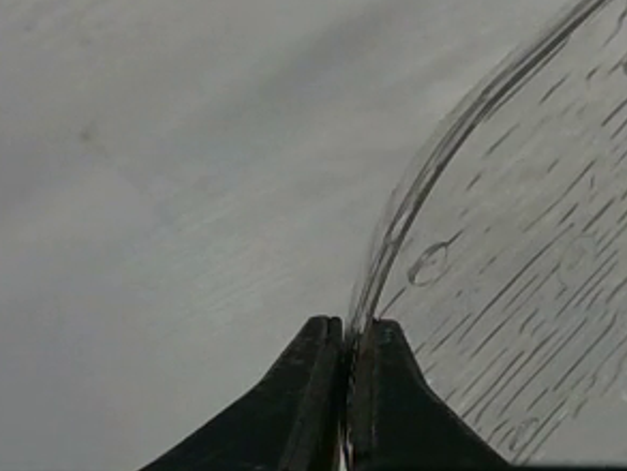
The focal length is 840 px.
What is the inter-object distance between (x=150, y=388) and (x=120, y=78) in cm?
9.7

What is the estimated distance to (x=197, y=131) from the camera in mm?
242

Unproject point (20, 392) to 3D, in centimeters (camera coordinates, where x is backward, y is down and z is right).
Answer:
(-26.3, 4.8, -8.9)

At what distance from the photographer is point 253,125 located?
243mm

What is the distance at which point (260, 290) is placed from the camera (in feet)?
0.855

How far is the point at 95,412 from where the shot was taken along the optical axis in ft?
0.881

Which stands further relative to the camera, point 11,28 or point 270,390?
point 11,28

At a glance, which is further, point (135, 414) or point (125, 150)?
point (135, 414)

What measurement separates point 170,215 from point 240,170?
0.025m

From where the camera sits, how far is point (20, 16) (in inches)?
8.90

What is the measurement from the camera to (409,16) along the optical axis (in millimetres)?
237

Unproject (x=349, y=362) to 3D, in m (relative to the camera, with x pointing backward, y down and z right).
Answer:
(-0.140, 0.021, 0.006)

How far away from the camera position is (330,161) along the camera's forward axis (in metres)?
0.249

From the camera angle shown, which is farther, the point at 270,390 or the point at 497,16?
the point at 497,16

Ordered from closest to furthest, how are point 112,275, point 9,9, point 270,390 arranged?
1. point 270,390
2. point 9,9
3. point 112,275

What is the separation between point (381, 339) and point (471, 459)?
1.88 inches

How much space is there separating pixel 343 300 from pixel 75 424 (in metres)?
0.093

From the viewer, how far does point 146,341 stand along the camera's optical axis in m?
0.262

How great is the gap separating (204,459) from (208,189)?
0.548ft

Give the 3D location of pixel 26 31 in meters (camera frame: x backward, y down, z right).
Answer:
(-0.227, -0.054, -0.075)

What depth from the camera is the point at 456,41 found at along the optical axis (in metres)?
0.241

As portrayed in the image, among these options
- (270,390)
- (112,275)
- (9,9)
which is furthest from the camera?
(112,275)

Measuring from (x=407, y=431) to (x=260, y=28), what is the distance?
0.539 ft
